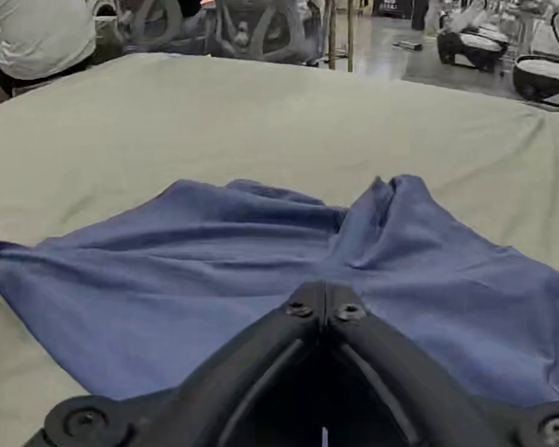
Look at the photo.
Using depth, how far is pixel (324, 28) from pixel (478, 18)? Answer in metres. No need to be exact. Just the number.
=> 2.5
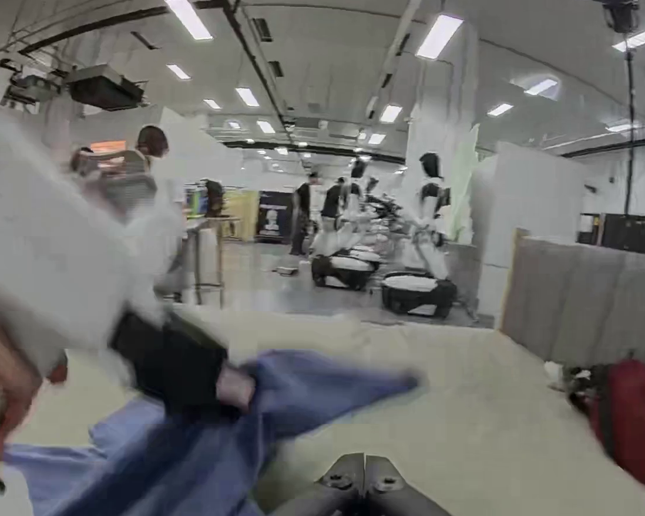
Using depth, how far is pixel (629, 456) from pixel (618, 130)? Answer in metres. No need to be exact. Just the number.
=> 8.8
